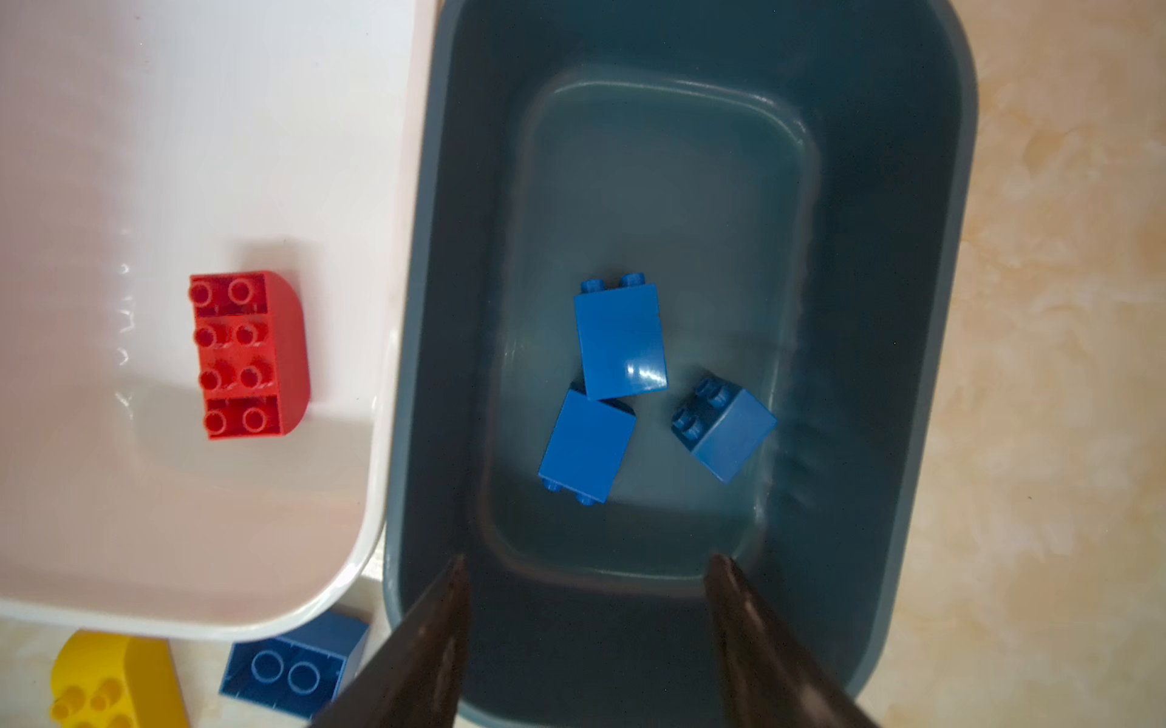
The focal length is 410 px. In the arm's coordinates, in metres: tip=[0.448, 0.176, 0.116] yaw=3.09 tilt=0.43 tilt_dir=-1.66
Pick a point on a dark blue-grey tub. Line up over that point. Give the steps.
Dark blue-grey tub: at (735, 147)
Where the gripper would land: (581, 466)
Offset right in the picture ≈ 0.069 m
Offset up in the picture ≈ 0.130 m
Picture right, in the arm's axes = (cos(yaw), sin(yaw)) = (cos(3.09), sin(3.09)) = (-0.999, 0.052)
Picture up, in the arm's axes = (-sin(yaw), cos(yaw)) = (-0.052, -0.999)
Move = offset right × picture right + offset up × picture up = 0.069 × (-0.999, 0.052) + 0.130 × (-0.052, -0.999) = (-0.076, -0.126) m
New position = tip + move = (0.448, 0.176) + (-0.076, -0.126) = (0.372, 0.050) m
Length of the move = √((-0.076)² + (-0.126)²) = 0.147 m
Already lined up (within 0.02 m)? 0.147 ≥ 0.02, so no
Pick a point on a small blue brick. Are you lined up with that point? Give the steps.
Small blue brick: at (722, 423)
Where the gripper would land: (581, 466)
Offset right in the picture ≈ 0.055 m
Offset up in the picture ≈ 0.020 m
Picture right, in the arm's axes = (cos(yaw), sin(yaw)) = (cos(3.09), sin(3.09)) = (-0.999, 0.052)
Picture up, in the arm's axes = (-sin(yaw), cos(yaw)) = (-0.052, -0.999)
Move = offset right × picture right + offset up × picture up = 0.055 × (-0.999, 0.052) + 0.020 × (-0.052, -0.999) = (-0.056, -0.017) m
New position = tip + move = (0.448, 0.176) + (-0.056, -0.017) = (0.392, 0.159) m
Length of the move = √((-0.056)² + (-0.017)²) = 0.059 m
Lined up (within 0.02 m)? 0.059 ≥ 0.02, so no
